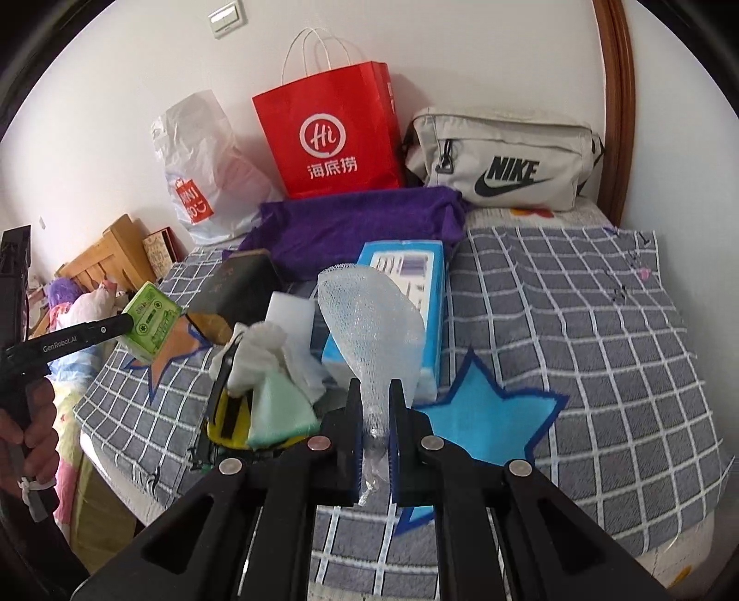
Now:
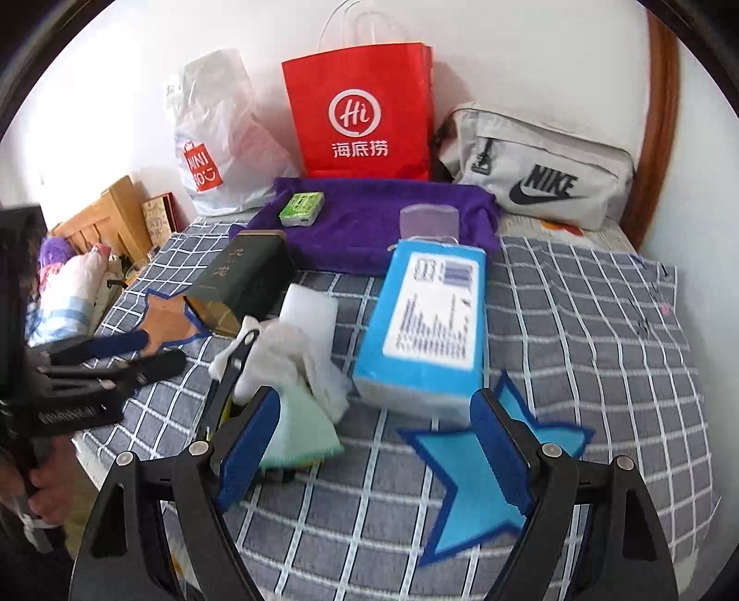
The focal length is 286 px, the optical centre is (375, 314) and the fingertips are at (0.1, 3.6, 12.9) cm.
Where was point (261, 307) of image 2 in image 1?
[252, 316]
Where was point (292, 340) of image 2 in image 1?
[272, 335]
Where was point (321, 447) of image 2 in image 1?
[300, 425]
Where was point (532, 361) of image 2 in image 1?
[499, 337]
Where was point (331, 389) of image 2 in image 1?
[307, 375]
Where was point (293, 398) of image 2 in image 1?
[275, 384]
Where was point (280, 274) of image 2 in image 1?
[267, 287]
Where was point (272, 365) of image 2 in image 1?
[255, 357]
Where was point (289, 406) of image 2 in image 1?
[271, 391]
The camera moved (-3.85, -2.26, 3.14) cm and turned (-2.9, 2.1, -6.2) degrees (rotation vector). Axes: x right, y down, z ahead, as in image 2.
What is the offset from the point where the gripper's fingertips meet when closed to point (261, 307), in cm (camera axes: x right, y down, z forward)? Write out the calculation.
Same point in image 1: (252, 316)
Lens distortion: too large to triangulate
Depth ≈ 29.2 cm
Right of the camera ≈ -12.3 cm
Down from the camera ≈ -0.8 cm
From the fingertips = (right, down, depth) − fingertips = (-12.3, -0.8, 29.2) − (0.1, 3.6, 12.9) = (-12.4, -4.4, 16.3) cm
Would closing now pinch that exact spot? no
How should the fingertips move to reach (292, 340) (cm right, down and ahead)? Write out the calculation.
Same point in image 1: (272, 335)
Lens distortion: too large to triangulate
Depth ≈ 20.1 cm
Right of the camera ≈ -6.0 cm
Down from the camera ≈ 1.9 cm
From the fingertips = (right, down, depth) − fingertips = (-6.0, 1.9, 20.1) − (0.1, 3.6, 12.9) = (-6.1, -1.7, 7.2) cm
Would closing now pinch that exact spot? no
